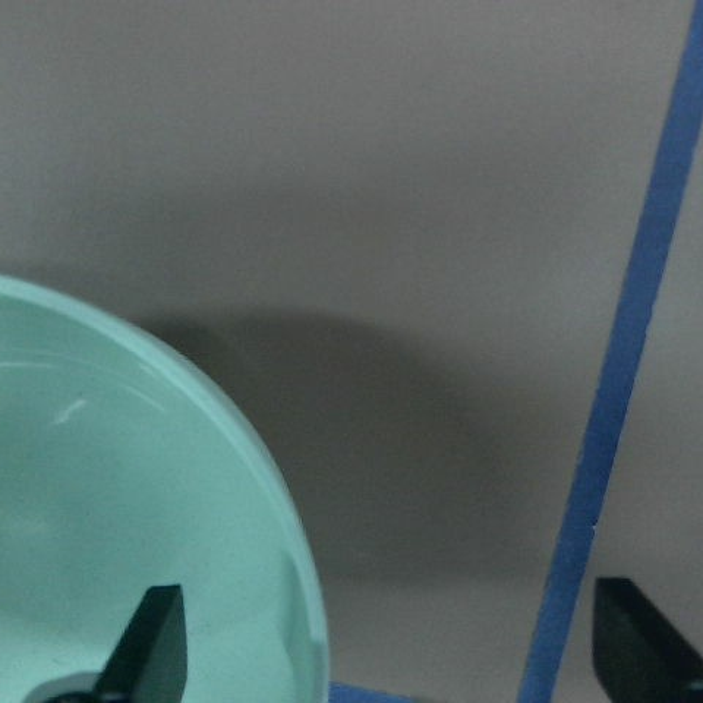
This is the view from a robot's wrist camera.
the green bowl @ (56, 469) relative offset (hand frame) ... Left by 89mm, up by 22mm, forward by 31mm.
